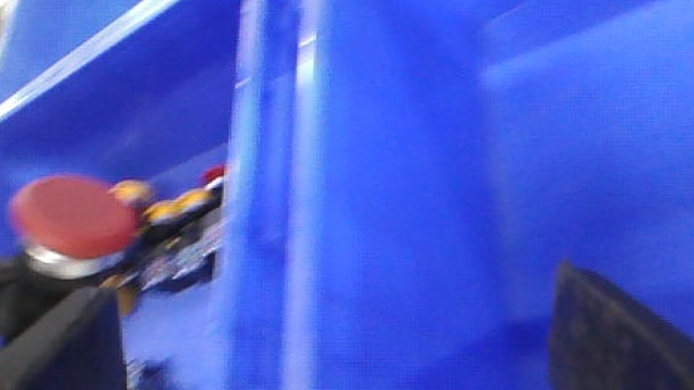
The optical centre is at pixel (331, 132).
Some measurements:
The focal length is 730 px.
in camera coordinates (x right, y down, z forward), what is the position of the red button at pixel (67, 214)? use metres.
(-0.084, 0.026, 0.234)

